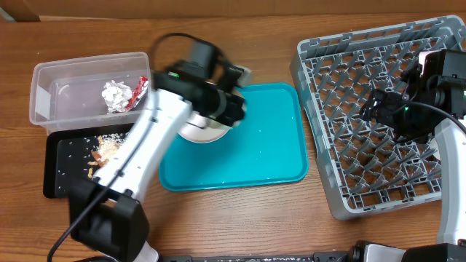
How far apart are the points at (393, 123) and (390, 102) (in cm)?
4.1
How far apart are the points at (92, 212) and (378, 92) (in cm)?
56.3
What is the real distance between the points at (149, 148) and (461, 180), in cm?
41.4
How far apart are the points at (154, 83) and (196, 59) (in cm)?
10.4
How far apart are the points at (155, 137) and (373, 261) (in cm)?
48.0
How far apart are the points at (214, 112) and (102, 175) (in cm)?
28.7
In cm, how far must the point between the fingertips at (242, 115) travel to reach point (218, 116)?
10.5
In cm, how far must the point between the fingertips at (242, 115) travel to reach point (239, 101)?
11.1
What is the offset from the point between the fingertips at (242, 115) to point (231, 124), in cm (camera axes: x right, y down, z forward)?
-2.7, 2.3, -10.6
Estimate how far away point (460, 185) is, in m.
0.426
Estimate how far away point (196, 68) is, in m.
0.596
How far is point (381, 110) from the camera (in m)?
0.645
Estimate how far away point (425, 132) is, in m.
0.651
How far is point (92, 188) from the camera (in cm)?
42.2
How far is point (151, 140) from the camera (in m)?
0.473
